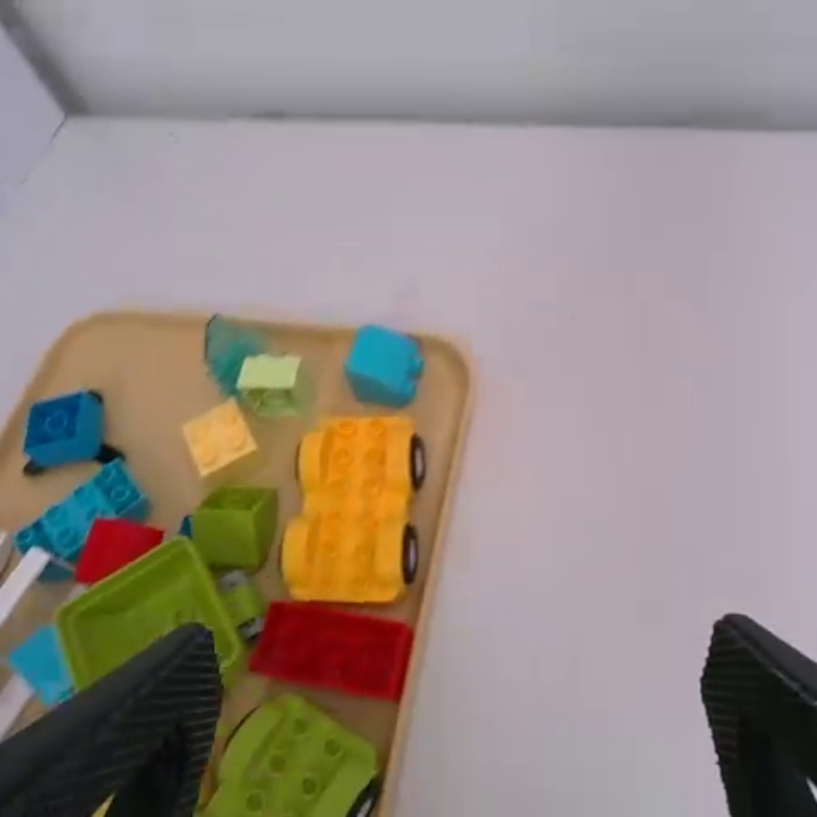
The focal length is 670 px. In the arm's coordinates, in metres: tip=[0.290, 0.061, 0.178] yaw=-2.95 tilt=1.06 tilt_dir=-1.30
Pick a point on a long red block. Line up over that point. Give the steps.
Long red block: pixel (331, 649)
Going straight down, the gripper lands at: (531, 791)
Gap right in the picture ≈ -0.081 m
Gap up in the picture ≈ 0.052 m
Picture right, in the arm's axes = (cos(yaw), sin(yaw)) = (cos(-2.95), sin(-2.95)) = (-0.982, -0.190)
Picture up, in the arm's axes = (-sin(yaw), cos(yaw)) = (0.190, -0.982)
Move = gap right × picture right + gap up × picture up = -0.081 × (-0.982, -0.190) + 0.052 × (0.190, -0.982) = (0.089, -0.036) m
New position = tip + move = (0.290, 0.061) + (0.089, -0.036) = (0.379, 0.025) m
Distance to move = √(0.089² + (-0.036)²) = 0.096 m
Lined up before the move (within 0.02 m)? 0.096 ≥ 0.02, so no
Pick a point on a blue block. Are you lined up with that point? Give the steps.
Blue block: pixel (383, 363)
Going straight down, the gripper lands at: (531, 791)
Gap right in the picture ≈ -0.065 m
Gap up in the picture ≈ 0.199 m
Picture right, in the arm's axes = (cos(yaw), sin(yaw)) = (cos(-2.95), sin(-2.95)) = (-0.982, -0.190)
Picture up, in the arm's axes = (-sin(yaw), cos(yaw)) = (0.190, -0.982)
Move = gap right × picture right + gap up × picture up = -0.065 × (-0.982, -0.190) + 0.199 × (0.190, -0.982) = (0.102, -0.183) m
New position = tip + move = (0.290, 0.061) + (0.102, -0.183) = (0.392, -0.122) m
Distance to move = √(0.102² + (-0.183)²) = 0.210 m
Lined up (within 0.02 m)? 0.210 ≥ 0.02, so no
